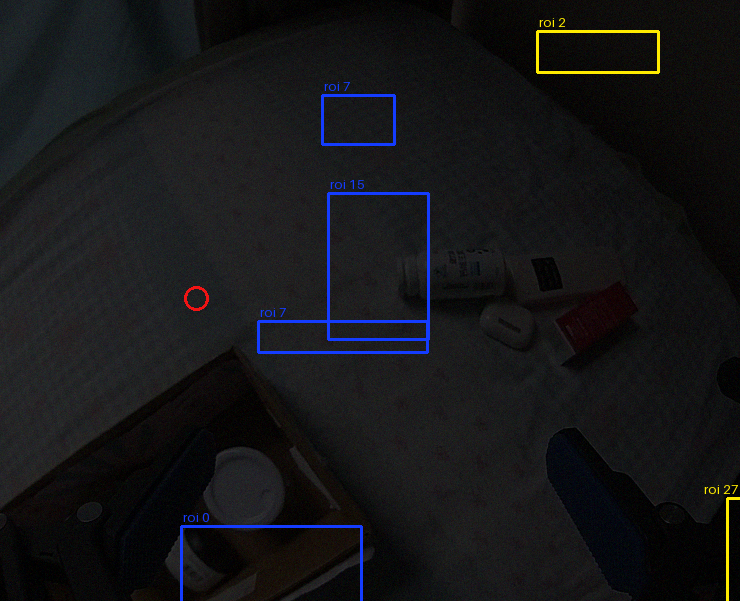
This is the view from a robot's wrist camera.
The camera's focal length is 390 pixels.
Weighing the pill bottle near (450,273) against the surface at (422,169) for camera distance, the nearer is the pill bottle near (450,273).
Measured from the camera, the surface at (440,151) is 18.6 inches away.
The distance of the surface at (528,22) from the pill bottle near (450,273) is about 25.3 inches.
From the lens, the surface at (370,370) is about 14.6 inches away.
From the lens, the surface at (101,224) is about 16.5 inches away.
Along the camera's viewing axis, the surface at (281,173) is 17.7 inches out.
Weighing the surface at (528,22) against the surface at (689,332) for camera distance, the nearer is the surface at (689,332).
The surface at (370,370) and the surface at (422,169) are 9.9 inches apart.
